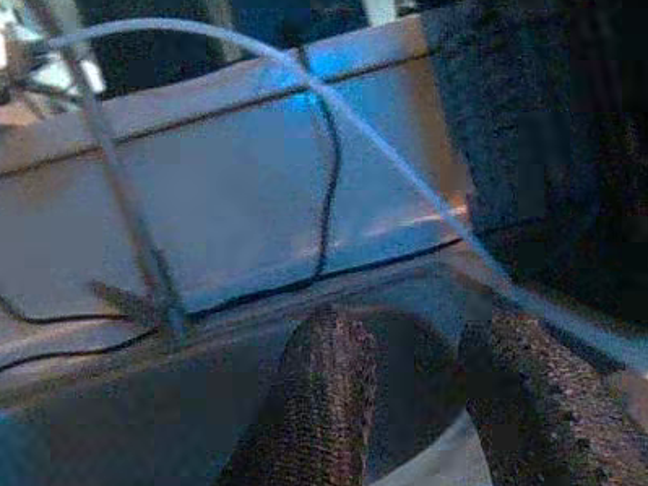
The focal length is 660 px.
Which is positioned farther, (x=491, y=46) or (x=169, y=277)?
(x=169, y=277)

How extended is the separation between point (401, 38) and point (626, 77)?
13.01 inches

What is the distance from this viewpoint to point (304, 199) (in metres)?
0.651

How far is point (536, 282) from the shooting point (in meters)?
0.502

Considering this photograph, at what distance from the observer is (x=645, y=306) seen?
1.106 ft

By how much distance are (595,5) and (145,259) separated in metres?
0.463

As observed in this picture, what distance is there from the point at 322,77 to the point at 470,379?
557 mm

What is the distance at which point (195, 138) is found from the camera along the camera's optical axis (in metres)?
0.637

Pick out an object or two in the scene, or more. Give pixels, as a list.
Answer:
- thin white hose (371,134)

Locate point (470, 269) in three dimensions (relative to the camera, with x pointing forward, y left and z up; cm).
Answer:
(56.4, -12.6, -2.3)

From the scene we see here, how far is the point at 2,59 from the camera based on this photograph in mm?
440

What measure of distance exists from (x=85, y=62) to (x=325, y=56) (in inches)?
8.24

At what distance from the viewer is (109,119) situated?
2.055ft

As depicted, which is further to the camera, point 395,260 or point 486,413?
point 395,260

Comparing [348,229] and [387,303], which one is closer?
[387,303]

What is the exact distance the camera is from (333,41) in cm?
62.4

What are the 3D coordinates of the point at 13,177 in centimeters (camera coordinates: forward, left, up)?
(63.9, 28.6, 5.9)

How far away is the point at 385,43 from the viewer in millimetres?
628
